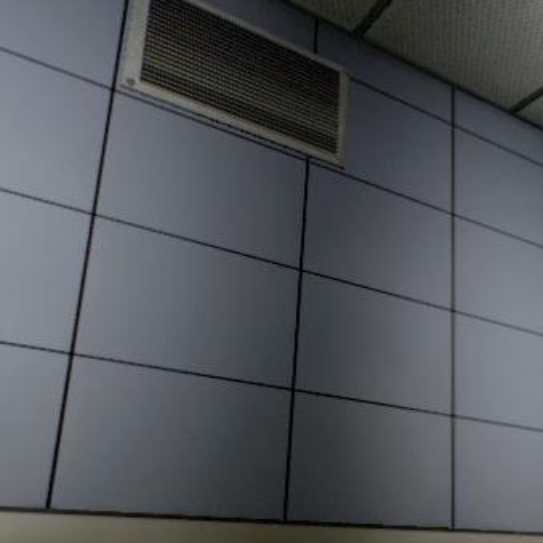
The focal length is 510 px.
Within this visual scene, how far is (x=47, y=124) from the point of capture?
1801mm

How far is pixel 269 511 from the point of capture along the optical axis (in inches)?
67.5

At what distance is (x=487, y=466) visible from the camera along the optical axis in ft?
7.37

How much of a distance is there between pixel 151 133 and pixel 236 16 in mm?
709

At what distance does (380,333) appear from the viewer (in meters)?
2.19

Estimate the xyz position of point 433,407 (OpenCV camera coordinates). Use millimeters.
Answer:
(702, 603, 2204)

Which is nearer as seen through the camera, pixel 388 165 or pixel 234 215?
pixel 234 215

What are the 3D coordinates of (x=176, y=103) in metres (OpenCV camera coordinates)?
(-0.36, -0.61, 2.06)

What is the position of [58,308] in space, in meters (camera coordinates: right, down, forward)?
(-0.69, 0.12, 1.61)

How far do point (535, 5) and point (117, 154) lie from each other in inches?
72.7

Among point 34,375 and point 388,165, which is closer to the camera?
point 34,375

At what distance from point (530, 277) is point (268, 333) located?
62.4 inches

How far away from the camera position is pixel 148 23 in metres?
2.11

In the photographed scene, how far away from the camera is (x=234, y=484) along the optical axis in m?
1.69

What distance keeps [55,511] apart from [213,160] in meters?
1.37

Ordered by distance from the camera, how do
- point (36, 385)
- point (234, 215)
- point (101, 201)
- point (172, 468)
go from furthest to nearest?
1. point (234, 215)
2. point (101, 201)
3. point (172, 468)
4. point (36, 385)

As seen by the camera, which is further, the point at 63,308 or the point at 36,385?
the point at 63,308

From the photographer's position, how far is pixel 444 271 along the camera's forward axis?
97.5 inches

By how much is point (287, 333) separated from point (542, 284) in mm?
1576

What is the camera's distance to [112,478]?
1514mm

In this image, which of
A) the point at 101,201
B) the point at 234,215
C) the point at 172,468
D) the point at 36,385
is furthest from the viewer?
the point at 234,215

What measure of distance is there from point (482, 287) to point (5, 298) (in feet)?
6.90

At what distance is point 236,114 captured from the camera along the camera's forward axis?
2173 millimetres
